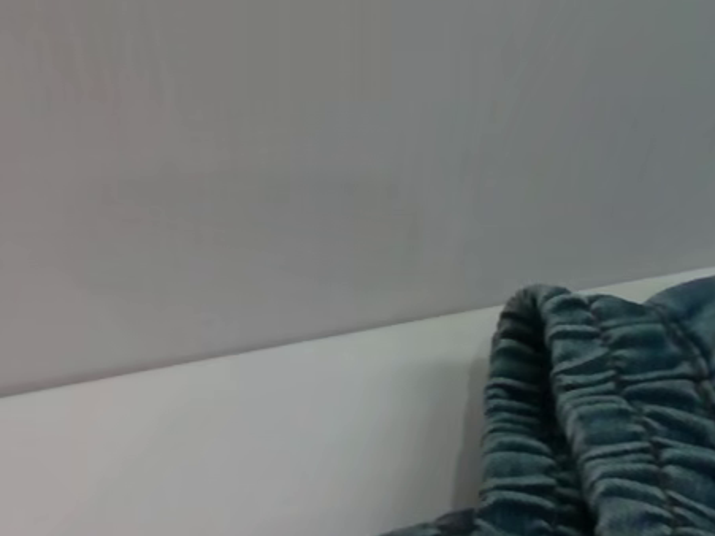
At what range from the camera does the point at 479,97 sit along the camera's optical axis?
0.264m

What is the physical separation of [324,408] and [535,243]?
3.48 inches

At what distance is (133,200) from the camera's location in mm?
256

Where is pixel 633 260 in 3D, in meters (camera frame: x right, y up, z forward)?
(0.094, 0.002, 0.328)

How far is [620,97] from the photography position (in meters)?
0.277

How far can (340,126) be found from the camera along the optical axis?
257 millimetres

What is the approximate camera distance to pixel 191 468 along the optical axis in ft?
0.852

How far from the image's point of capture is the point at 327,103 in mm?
252

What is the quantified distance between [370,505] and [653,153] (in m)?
0.138

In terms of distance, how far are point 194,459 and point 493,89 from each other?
12.9cm

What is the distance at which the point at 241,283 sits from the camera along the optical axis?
0.286 metres

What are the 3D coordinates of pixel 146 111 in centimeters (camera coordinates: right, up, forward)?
(-5.2, 3.8, 24.0)

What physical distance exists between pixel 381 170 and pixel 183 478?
100 millimetres

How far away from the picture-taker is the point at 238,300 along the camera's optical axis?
11.42 inches

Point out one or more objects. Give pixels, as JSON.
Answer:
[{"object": "puckered band", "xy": [550, 487]}]
